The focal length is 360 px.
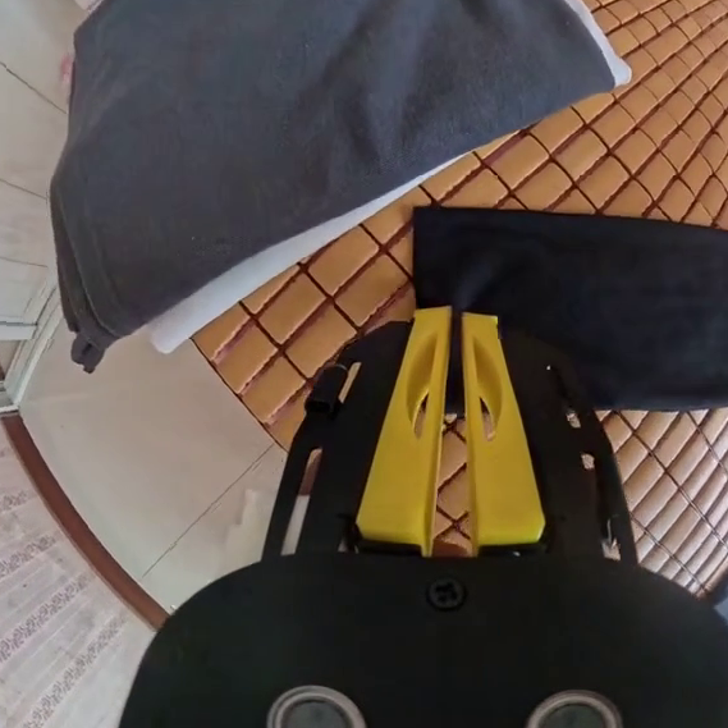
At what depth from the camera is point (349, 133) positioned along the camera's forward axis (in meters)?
0.142

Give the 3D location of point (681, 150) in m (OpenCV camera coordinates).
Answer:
(0.217, -0.149, 0.156)

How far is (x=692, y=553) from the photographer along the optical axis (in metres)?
0.190

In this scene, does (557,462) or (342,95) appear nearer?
(557,462)

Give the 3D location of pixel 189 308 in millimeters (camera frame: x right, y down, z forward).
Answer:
(-98, -27, 194)

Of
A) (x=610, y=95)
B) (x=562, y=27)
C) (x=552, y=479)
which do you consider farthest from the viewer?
(x=610, y=95)

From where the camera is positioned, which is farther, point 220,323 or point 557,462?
point 220,323

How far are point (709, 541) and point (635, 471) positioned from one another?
0.125 meters

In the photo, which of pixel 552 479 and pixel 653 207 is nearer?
pixel 552 479

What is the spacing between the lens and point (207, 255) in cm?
16.3

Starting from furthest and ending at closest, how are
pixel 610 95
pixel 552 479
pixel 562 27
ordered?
pixel 610 95 > pixel 562 27 > pixel 552 479

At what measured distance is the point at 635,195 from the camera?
0.166 m

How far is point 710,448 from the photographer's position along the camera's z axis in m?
0.182

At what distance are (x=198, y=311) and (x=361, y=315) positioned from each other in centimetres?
9.2

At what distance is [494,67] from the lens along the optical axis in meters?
0.124

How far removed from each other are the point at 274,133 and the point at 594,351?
0.668ft

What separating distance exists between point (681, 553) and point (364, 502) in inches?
11.72

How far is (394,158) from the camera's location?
0.144m

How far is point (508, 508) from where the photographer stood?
0.064 metres

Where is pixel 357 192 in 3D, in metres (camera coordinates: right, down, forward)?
(-0.006, -0.076, 0.152)

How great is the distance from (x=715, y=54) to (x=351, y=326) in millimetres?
407

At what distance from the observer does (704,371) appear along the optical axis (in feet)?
0.547

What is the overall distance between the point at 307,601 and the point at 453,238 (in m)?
0.173
